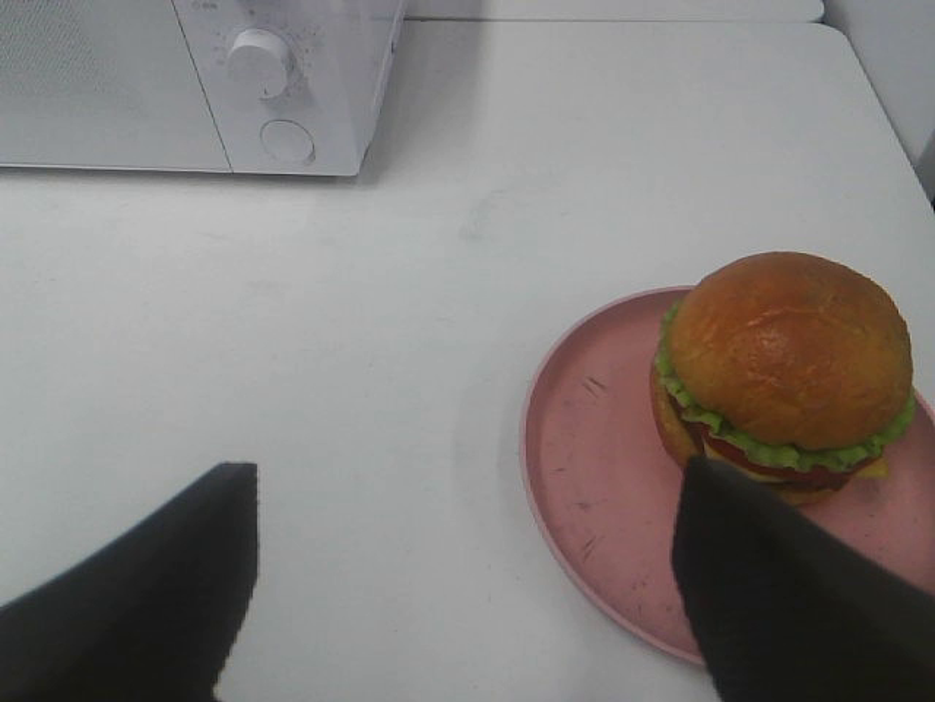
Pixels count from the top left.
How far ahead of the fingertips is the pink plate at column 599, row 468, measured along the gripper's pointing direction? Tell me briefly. About 8.9 inches along the axis.
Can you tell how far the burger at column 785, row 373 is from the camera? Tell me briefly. I'd say 12.0 inches.
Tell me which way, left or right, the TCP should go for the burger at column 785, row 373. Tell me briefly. Right, no doubt.
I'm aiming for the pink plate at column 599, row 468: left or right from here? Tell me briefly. Going by the photo, right.
